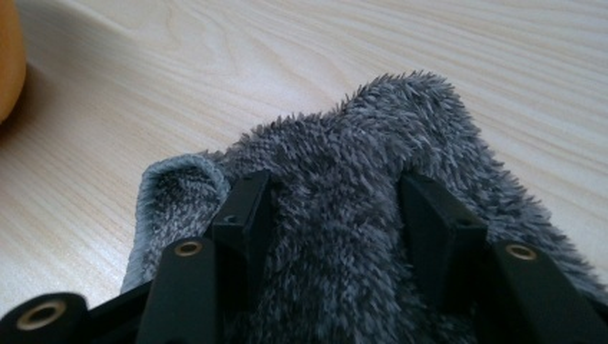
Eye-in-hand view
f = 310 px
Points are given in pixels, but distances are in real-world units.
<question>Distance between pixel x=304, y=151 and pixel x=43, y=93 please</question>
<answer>Around 0.146 metres.</answer>
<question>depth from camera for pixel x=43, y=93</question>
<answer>Around 0.152 metres.</answer>
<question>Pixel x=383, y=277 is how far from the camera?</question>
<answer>Around 0.072 metres.</answer>
